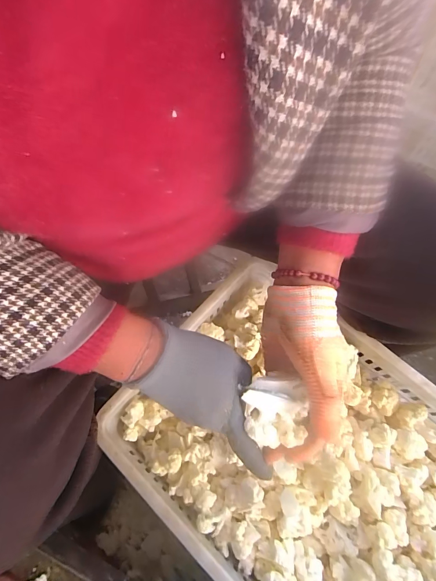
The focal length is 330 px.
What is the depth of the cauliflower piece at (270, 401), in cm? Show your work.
Opposite edges: (241, 398), (307, 398)
True size ≈ 6.0 cm
Size in the image = 307 - 241 = 66 px
Depth = focal length · true size / size in the image = 330 · 6.0 / 66 = 30.0 cm
